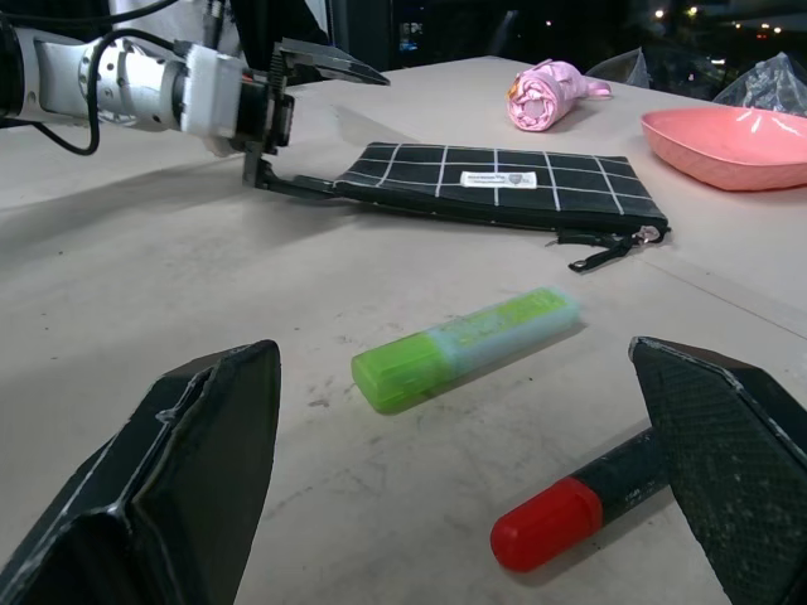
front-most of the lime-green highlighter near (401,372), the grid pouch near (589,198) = lime-green highlighter
